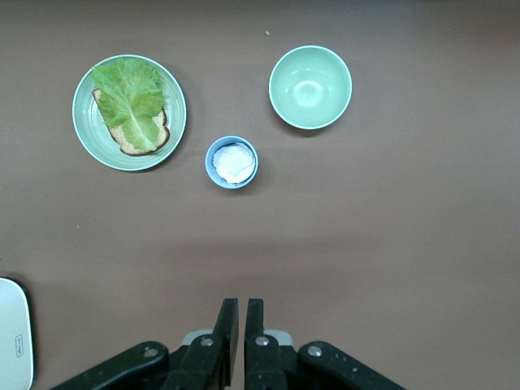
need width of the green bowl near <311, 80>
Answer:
13.5 centimetres
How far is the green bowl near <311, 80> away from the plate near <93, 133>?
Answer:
39.8 centimetres
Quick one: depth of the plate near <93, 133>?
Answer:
55.6 centimetres
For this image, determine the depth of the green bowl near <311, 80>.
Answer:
55.0 centimetres
